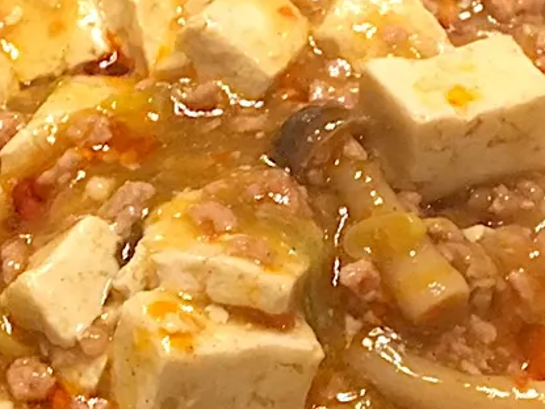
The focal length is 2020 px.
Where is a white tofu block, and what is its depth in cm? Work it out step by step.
Location: (204, 378)
Opposite edges: (112, 378), (311, 378)
Apparent size = 311 - 112 = 199 px
Real size: about 2.5 cm
Depth = focal length * real size / apparent size = 2020 * 2.5 / 199 = 25.4 cm
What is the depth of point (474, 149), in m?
0.276
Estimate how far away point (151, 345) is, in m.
0.250
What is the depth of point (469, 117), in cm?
27.2
